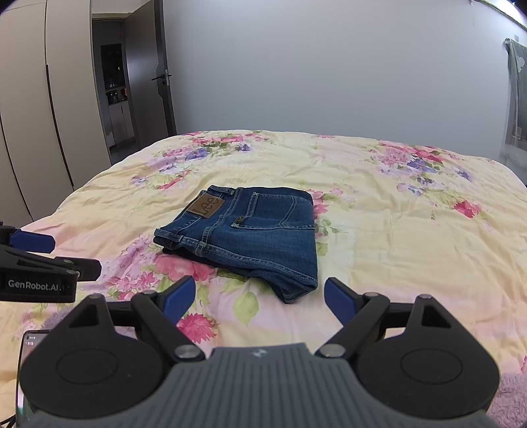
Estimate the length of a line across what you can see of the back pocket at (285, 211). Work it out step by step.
Actual span ≈ 13.0 cm
Edges: (247, 210), (313, 213)
Apparent span = √((313 − 247)² + (213 − 210)²) = 66 px
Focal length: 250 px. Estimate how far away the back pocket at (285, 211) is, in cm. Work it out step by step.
Distance = focal length × actual span ÷ apparent span = 250 × 13.0 ÷ 66 = 49.2 cm
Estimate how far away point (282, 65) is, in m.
1.872
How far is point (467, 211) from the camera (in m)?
0.465
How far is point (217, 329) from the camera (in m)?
0.301
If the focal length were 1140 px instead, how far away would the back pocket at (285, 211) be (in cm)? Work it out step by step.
Distance = focal length × actual span ÷ apparent span = 1140 × 13.0 ÷ 66 = 224.5 cm
